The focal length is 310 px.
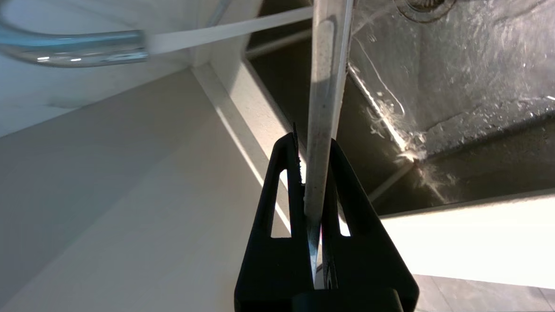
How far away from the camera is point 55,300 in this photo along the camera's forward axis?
563 mm

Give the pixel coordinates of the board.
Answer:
(327, 77)

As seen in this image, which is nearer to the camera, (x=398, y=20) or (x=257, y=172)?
(x=398, y=20)

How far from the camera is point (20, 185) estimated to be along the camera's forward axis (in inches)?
22.98

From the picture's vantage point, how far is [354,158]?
64.6 centimetres

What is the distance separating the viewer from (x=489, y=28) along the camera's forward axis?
0.443 meters

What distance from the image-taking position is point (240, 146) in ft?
2.456

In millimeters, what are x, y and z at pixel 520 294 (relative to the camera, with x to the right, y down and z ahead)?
(1070, 609, 1335)

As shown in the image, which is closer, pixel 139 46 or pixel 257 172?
pixel 139 46

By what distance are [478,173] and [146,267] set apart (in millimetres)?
662

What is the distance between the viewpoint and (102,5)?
1.492 feet

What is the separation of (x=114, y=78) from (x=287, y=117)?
372mm

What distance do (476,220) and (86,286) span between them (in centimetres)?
66.3

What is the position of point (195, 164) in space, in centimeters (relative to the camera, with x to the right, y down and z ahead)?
(-18.9, 1.8, 70.6)

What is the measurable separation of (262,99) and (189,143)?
213mm

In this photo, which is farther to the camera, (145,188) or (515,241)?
(145,188)

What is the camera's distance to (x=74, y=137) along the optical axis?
2.089ft

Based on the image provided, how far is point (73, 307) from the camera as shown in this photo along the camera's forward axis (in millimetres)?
570
